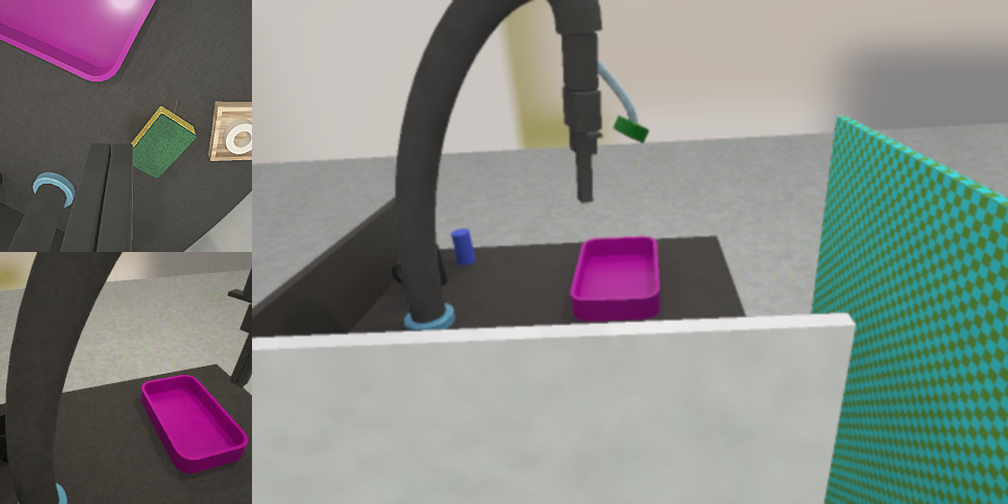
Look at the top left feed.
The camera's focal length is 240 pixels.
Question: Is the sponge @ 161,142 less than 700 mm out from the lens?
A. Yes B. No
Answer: A

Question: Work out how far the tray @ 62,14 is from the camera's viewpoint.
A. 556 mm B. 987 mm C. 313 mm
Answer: C

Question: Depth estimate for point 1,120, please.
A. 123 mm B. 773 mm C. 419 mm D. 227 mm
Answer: C

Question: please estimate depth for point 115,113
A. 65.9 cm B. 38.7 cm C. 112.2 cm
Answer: B

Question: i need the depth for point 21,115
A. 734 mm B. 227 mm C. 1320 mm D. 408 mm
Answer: D

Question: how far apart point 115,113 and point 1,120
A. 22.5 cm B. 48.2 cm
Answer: A

